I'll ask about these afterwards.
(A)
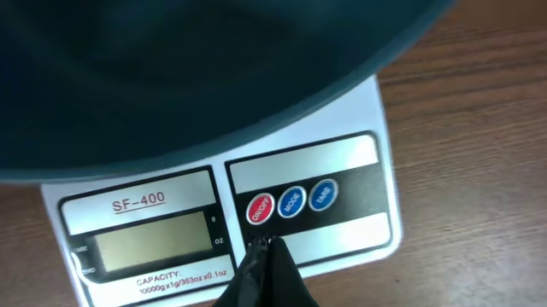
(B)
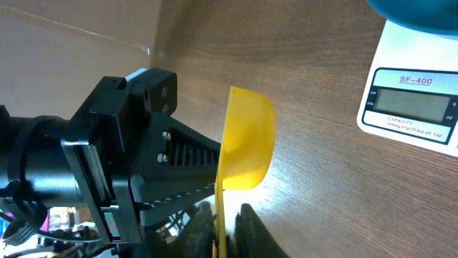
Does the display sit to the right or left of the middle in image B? right
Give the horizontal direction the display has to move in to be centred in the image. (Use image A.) right
